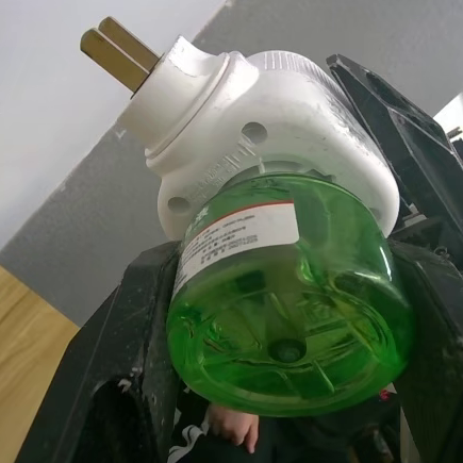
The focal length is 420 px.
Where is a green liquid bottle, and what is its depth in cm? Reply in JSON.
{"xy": [291, 317], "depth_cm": 6.8}
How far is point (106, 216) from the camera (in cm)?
69.3
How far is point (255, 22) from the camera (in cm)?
61.2
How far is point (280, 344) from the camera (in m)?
0.07
